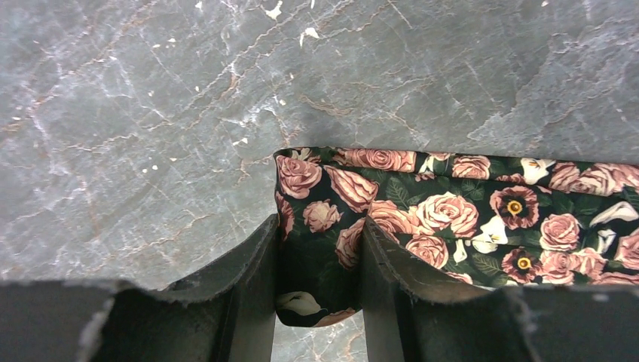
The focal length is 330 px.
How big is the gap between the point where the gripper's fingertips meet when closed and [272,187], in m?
0.054

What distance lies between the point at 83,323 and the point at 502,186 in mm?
181

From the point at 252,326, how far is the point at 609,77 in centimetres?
20.4

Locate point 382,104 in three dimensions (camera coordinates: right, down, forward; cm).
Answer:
(3.2, -4.3, 18.0)

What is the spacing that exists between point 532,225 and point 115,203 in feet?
0.799

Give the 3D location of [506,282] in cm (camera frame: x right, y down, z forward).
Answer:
(9.6, 5.3, 17.1)

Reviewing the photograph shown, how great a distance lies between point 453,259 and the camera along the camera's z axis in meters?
0.174

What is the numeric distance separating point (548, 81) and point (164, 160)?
221mm

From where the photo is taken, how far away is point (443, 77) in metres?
0.175

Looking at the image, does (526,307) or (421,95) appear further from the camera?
(421,95)

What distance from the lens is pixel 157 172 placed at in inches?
7.91

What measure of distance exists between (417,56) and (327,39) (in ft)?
0.165

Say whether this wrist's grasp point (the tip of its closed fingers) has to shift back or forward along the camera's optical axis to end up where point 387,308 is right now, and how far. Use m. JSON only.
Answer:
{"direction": "back", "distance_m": 0.072}

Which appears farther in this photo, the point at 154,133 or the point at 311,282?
the point at 154,133

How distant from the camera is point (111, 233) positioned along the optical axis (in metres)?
0.208

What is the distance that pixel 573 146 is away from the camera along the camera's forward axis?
0.169 m

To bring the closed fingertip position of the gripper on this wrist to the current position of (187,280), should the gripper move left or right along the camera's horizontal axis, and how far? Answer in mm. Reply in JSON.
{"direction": "left", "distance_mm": 31}

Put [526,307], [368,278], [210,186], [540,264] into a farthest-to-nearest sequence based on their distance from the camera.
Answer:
[210,186] → [540,264] → [368,278] → [526,307]

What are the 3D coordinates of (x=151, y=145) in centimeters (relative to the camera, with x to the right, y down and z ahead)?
(-10.7, -2.2, 20.0)

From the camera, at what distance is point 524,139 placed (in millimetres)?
172

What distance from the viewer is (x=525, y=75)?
0.557 ft

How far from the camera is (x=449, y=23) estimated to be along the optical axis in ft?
0.568

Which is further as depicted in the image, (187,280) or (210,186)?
(210,186)

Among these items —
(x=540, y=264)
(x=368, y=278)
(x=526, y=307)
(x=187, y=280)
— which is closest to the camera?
(x=526, y=307)

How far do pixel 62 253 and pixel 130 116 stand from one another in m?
0.103

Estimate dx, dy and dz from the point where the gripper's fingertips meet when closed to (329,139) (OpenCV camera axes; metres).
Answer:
(0.005, -0.043, 0.036)

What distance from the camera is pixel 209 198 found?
197 millimetres
